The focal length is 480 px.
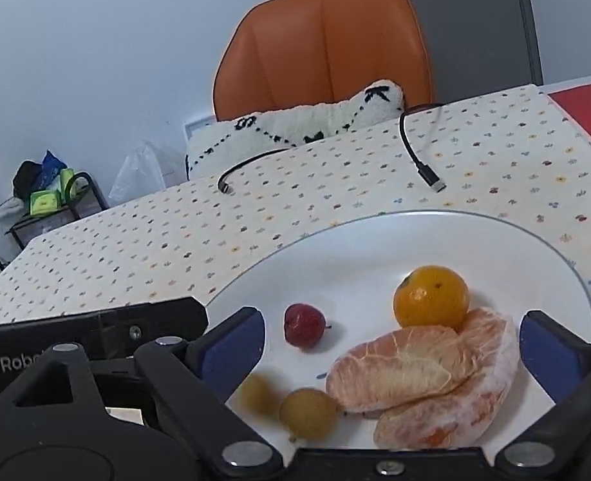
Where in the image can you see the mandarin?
(431, 296)

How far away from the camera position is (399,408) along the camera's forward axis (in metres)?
0.20

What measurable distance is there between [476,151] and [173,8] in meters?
1.55

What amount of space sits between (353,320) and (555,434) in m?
0.21

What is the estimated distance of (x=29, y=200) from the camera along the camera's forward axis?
186.2 cm

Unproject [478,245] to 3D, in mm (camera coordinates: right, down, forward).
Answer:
(99, 4, 250)

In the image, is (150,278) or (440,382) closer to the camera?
(440,382)

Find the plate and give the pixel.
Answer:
(505,253)

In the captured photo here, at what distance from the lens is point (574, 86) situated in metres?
0.46

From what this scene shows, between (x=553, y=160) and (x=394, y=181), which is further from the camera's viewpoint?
(x=394, y=181)

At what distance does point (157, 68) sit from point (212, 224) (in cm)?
148.0

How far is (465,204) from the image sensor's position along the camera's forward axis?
344 mm

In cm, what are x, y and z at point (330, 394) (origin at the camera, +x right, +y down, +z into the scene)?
(1.5, 7.4, 22.3)

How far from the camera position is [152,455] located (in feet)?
0.19

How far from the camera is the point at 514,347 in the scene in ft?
0.64

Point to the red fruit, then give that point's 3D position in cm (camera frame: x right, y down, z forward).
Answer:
(304, 323), at (0.4, 4.5, 25.9)

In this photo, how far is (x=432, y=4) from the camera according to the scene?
59.83 inches

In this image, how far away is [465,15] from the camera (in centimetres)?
152.9

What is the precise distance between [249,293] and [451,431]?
0.496 feet

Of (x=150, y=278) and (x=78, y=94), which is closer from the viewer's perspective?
(x=150, y=278)
